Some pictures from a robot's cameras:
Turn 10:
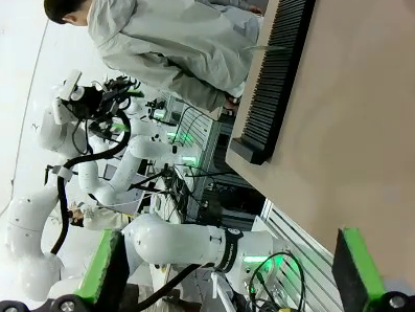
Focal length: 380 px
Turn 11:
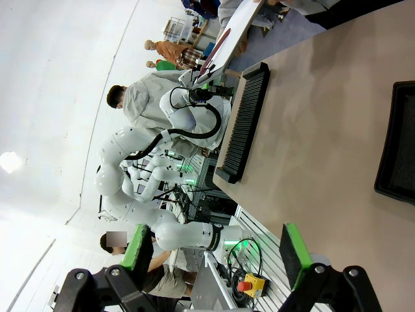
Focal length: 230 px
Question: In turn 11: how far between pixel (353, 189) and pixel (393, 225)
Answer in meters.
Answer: 0.12 meters

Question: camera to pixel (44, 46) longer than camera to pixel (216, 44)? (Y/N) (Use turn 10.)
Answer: Y

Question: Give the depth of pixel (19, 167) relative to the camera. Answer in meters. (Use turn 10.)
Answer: About 4.72 meters from the camera.

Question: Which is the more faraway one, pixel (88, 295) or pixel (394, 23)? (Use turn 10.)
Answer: I think pixel (394, 23).

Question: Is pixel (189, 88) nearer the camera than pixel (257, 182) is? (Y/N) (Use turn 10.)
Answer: N

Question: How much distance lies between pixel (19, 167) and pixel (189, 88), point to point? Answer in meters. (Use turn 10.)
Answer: approx 3.96 meters

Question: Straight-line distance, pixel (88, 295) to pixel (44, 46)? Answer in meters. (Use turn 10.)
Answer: Best guess: 4.97 meters.

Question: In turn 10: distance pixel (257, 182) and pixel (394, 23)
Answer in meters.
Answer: Around 0.51 meters, point to point.

